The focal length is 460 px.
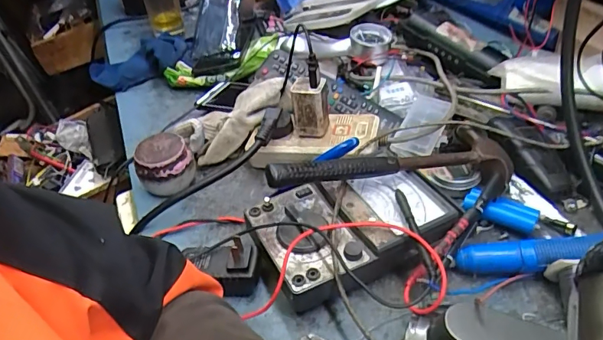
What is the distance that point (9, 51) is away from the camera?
1.626 metres

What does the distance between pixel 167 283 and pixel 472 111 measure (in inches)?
17.17

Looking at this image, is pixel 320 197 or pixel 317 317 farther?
pixel 320 197

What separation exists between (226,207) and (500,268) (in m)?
0.276

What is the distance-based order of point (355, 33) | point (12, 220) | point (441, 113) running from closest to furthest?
point (12, 220) → point (441, 113) → point (355, 33)

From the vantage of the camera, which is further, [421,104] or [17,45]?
[17,45]

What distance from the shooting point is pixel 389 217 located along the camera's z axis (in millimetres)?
420

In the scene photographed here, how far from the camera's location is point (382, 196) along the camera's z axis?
1.430 feet

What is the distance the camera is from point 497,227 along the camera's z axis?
1.456ft

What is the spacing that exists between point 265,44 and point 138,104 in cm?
21.0

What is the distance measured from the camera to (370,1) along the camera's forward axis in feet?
2.318

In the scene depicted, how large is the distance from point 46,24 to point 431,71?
49.38 inches

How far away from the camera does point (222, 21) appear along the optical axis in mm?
731

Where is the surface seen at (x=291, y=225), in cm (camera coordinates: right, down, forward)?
(-0.8, 4.8, 39.7)

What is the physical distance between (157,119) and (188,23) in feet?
1.305

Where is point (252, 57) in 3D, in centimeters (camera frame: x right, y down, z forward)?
(-7.2, -16.2, 66.0)

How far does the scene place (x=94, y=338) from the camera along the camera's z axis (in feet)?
0.734

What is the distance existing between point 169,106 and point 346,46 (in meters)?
0.272

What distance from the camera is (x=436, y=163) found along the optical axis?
1.524ft

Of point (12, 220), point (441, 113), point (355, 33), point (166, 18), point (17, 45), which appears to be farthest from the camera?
point (17, 45)

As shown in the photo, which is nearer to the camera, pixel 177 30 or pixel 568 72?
pixel 568 72

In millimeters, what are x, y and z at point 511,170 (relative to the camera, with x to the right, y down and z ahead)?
(207, 0, 450)

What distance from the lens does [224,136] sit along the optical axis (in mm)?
544
